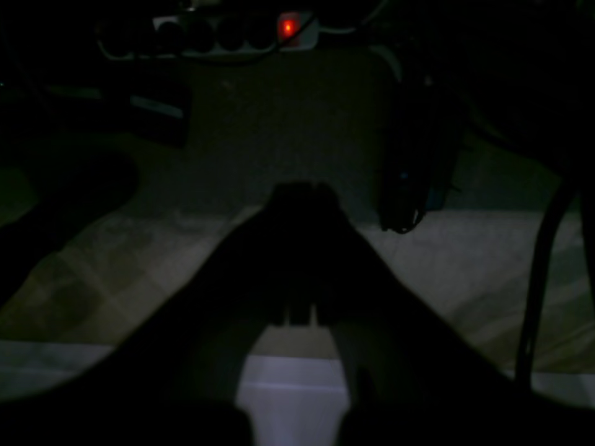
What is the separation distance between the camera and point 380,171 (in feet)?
1.763

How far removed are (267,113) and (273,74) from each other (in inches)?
2.15

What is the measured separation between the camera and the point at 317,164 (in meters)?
0.539

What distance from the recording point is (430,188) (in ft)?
1.694

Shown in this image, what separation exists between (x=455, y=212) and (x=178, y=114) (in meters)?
0.476

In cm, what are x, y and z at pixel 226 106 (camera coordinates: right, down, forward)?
(-10.4, -17.2, 49.6)

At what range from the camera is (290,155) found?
534 millimetres

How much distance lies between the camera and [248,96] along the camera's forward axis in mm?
488

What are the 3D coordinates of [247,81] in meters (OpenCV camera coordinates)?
(-0.070, -0.200, 0.476)

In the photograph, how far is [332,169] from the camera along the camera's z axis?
54.2 centimetres

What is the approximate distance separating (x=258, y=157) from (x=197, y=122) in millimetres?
106

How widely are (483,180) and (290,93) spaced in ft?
1.115

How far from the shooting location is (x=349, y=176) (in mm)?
548

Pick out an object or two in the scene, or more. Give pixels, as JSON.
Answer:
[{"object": "power strip", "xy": [289, 28]}]

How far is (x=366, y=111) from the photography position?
488mm
